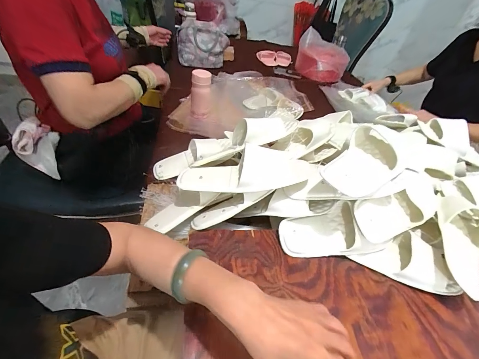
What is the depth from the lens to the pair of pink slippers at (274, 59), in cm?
153.3
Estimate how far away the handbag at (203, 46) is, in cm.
122.2
